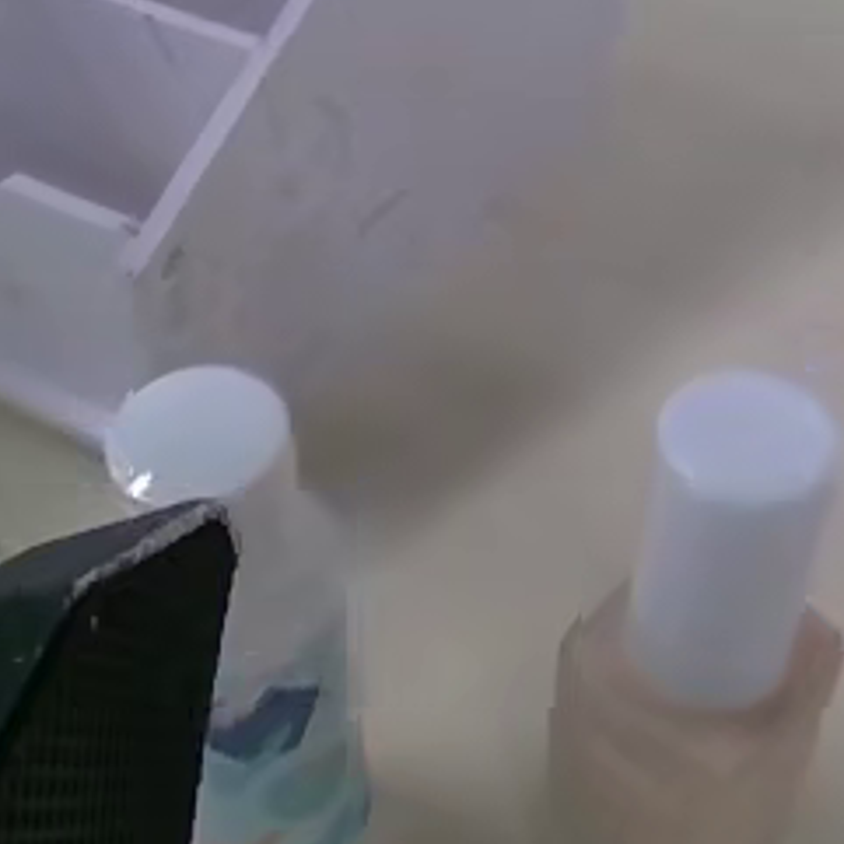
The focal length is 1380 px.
<question>Looking at a transparency of this image from its reverse side, is the beige bottle at [702, 674] to the left or right?</question>
<answer>left</answer>
<question>If the image is covered over from the top downward, is the beige bottle at [702, 674] hidden before the white cap at [747, 443]?</question>
<answer>no</answer>
<question>Sweeping a ruler's edge top-to-bottom across the picture, which object does it meet first, the beige bottle at [702, 674] or the white cap at [747, 443]?</question>
<answer>the white cap</answer>
